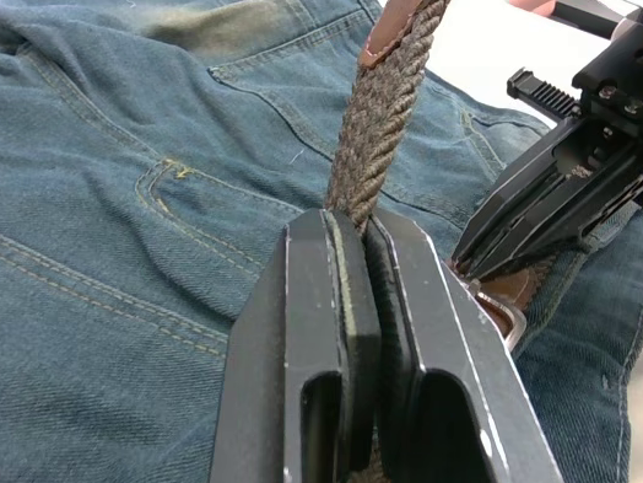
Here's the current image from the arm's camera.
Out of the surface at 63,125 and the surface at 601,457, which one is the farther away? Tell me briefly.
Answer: The surface at 63,125 is further away.
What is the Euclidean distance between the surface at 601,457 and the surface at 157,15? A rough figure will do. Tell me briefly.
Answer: Best guess: 15 inches.
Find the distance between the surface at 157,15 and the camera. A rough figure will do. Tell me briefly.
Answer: Depth: 15 inches.
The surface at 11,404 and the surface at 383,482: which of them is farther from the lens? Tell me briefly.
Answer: I think the surface at 11,404.
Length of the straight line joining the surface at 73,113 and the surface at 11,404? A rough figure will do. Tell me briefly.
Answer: 7 inches or so.
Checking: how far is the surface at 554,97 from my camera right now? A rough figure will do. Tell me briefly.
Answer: Looks like 8 inches.
